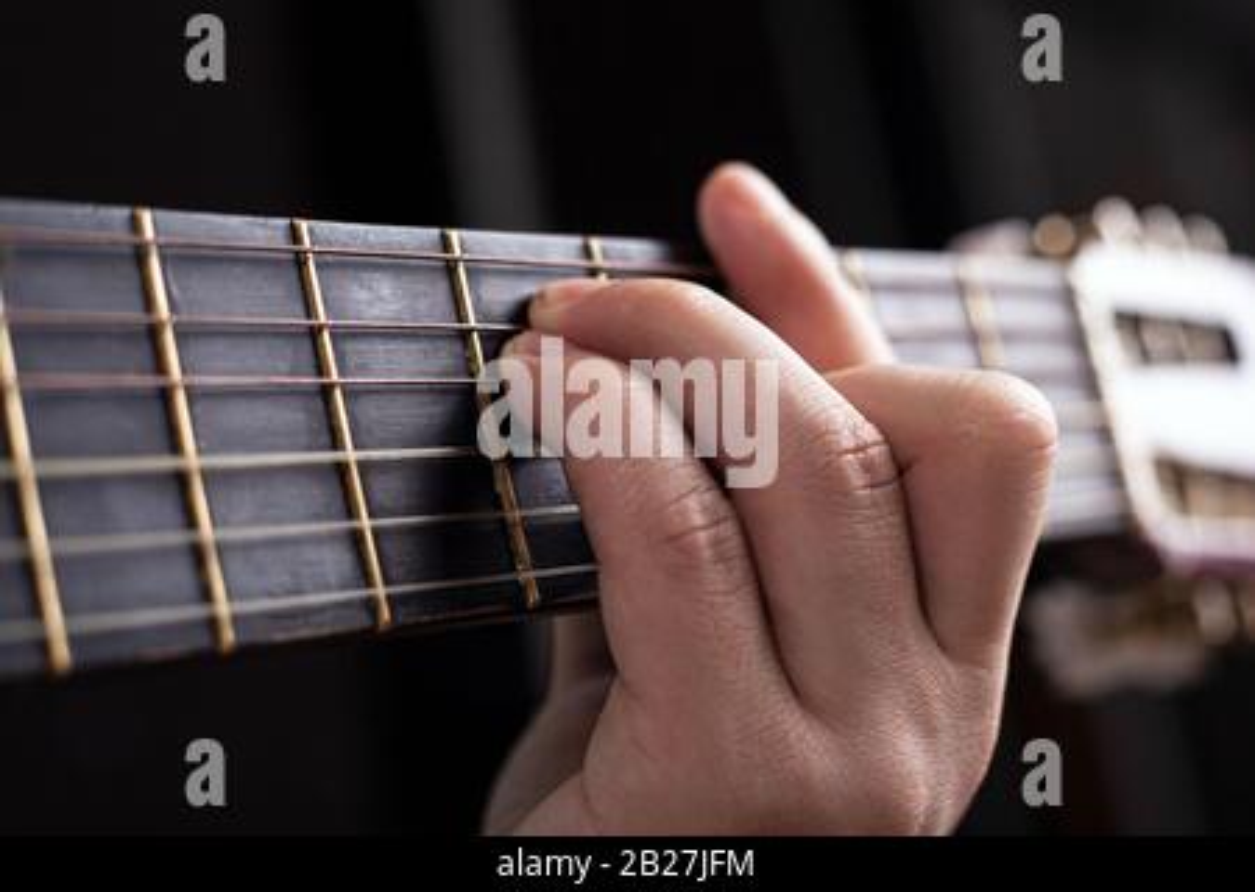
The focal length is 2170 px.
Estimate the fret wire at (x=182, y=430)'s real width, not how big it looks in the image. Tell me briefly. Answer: Maybe 0.2 cm.
